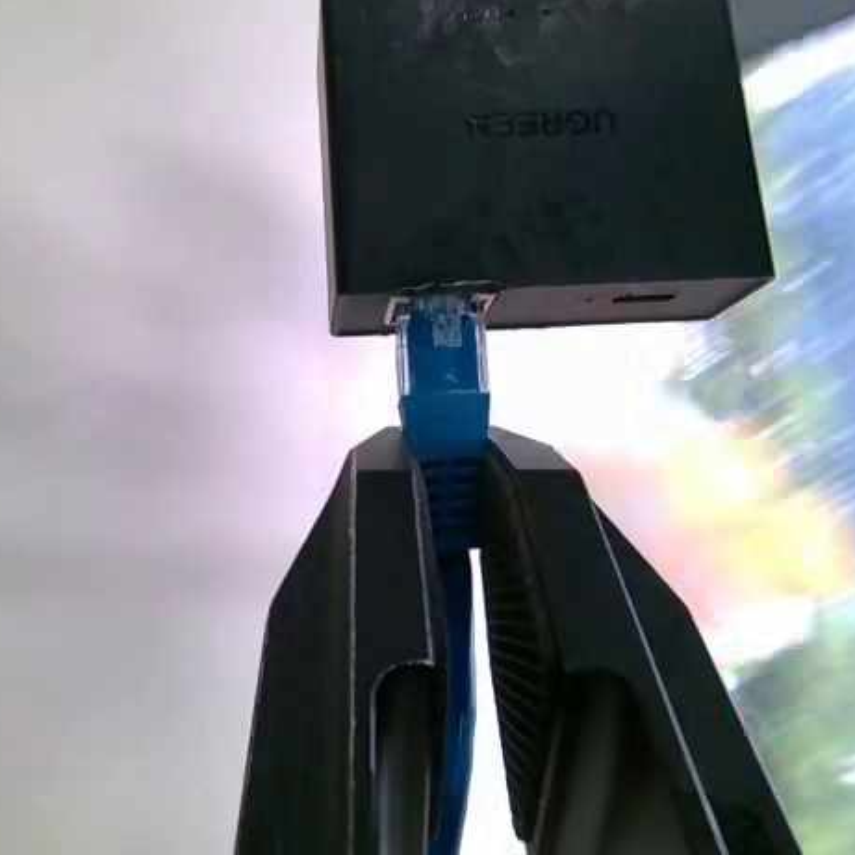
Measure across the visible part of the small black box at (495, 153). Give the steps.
Physical span: about 5.2 cm
Edges: (324, 162), (750, 142)
Span in the image = sqrt((750 - 324)^2 + (162 - 142)^2) = 426 px
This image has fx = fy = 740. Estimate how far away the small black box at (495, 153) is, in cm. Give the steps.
Distance from the camera = focal length * physical span / span in the image = 740 * 5.2 / 426 = 9.0 cm
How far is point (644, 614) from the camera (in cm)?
6.6
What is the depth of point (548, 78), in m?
0.089
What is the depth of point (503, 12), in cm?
9.1
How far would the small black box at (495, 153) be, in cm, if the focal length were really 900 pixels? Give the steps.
Distance from the camera = focal length * physical span / span in the image = 900 * 5.2 / 426 = 11.0 cm
